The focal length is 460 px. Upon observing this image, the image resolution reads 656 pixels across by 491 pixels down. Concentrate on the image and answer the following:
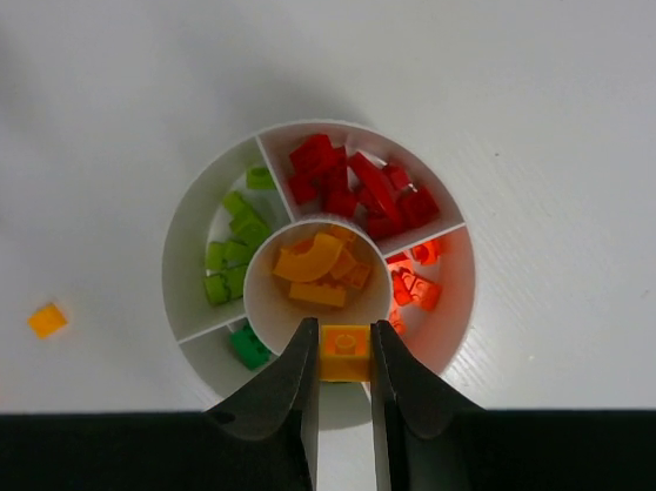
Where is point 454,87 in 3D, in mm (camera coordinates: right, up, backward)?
(81, 101, -293)

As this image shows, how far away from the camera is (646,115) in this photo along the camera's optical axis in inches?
11.53

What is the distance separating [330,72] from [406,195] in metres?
0.10

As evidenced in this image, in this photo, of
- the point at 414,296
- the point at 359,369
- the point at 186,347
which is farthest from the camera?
the point at 414,296

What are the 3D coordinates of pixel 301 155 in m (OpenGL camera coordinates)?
(-0.014, 0.047, -0.248)

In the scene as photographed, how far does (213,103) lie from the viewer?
296 millimetres

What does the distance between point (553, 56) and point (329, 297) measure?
0.687 ft

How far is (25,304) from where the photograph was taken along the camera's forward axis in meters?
0.31

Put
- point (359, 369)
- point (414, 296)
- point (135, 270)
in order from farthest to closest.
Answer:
point (135, 270)
point (414, 296)
point (359, 369)

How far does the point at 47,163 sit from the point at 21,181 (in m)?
0.02

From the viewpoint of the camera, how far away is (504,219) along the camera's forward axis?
30.2 cm

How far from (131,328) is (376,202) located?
18.8cm

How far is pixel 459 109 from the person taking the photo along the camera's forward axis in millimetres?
294

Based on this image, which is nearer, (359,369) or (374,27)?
(359,369)

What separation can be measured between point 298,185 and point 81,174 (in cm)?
14.9

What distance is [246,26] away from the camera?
11.44 inches

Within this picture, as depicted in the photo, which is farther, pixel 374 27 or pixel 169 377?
pixel 169 377

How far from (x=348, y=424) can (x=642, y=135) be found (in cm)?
26.5

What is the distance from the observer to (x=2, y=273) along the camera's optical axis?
0.31 metres

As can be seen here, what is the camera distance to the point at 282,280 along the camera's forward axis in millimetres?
266

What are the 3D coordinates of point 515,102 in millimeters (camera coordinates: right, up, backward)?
(121, 92, -293)

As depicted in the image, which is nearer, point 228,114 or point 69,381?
point 228,114

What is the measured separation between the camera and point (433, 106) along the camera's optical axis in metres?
0.29
